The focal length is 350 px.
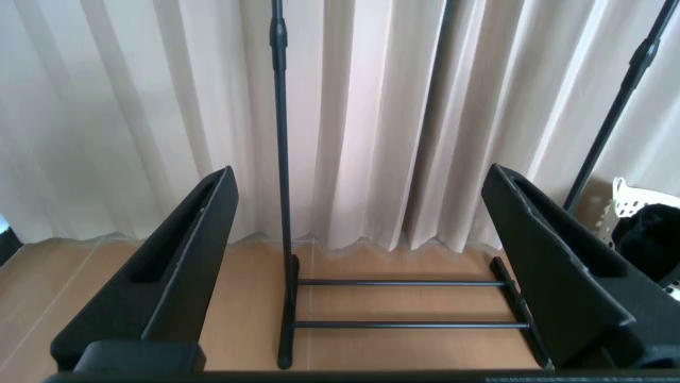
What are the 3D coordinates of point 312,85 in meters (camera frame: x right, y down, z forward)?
(-0.067, -0.303, 0.998)

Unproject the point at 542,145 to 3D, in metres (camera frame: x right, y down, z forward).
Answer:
(0.654, -0.145, 1.091)

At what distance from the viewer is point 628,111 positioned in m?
1.064

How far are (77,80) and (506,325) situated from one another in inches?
56.75

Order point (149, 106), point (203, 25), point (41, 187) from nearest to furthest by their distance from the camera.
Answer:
point (203, 25)
point (149, 106)
point (41, 187)

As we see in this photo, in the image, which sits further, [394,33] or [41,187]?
[41,187]

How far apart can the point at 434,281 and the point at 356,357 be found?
0.393 meters

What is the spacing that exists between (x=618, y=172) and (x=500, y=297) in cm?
58.3

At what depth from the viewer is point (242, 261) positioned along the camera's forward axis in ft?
4.188

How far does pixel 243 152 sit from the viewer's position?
1135 mm

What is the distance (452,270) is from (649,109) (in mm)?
789

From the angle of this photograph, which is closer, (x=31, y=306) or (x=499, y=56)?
(x=499, y=56)

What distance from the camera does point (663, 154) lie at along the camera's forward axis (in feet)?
3.739

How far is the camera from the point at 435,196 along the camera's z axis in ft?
3.943

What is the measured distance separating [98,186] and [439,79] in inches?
45.26

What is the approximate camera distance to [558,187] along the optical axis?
1210mm

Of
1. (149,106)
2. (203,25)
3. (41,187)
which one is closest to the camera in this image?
(203,25)

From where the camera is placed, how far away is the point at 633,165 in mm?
1132

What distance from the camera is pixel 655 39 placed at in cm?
65.8

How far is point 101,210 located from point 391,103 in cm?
107.3

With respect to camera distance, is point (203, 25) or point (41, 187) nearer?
point (203, 25)

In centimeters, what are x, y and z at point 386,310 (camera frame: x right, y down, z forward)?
(16.2, 38.6, 112.2)

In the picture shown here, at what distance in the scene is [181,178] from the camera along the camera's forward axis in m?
1.158
